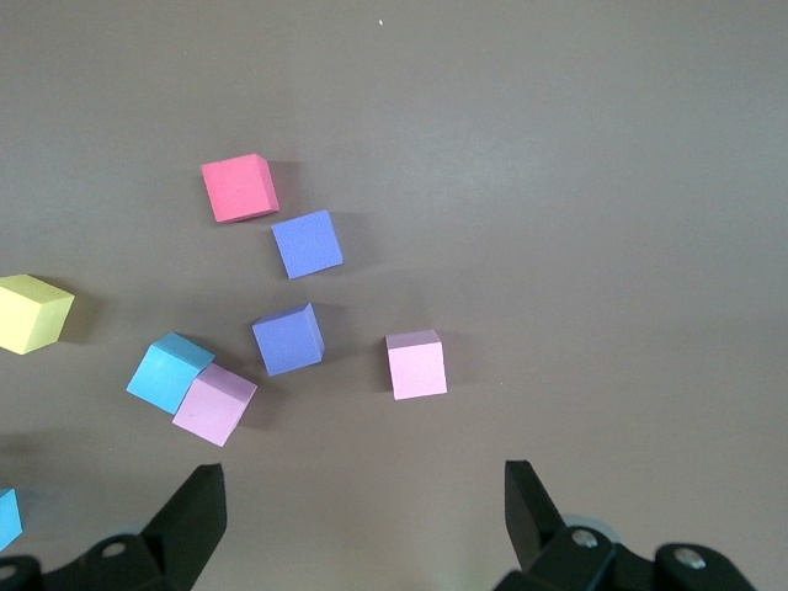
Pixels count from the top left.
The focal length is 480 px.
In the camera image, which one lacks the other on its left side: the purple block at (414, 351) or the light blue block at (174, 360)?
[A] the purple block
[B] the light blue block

[B] the light blue block

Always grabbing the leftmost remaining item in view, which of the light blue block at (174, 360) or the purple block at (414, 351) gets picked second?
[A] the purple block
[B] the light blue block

[A] the purple block

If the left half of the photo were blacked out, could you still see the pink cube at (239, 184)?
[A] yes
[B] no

[B] no

